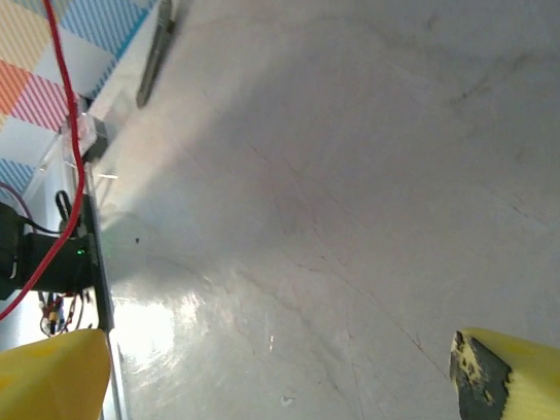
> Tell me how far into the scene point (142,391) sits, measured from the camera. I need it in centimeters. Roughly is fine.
34 centimeters.
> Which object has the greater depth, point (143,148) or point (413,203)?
Point (143,148).
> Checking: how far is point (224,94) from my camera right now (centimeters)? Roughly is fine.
37 centimeters.
